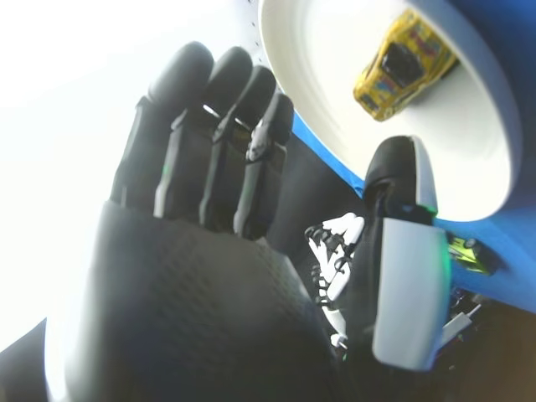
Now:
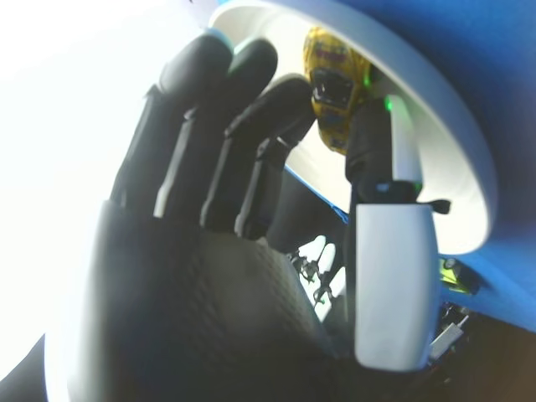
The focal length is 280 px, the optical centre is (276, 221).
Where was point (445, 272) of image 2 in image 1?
[465, 251]
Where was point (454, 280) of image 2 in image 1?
[473, 259]
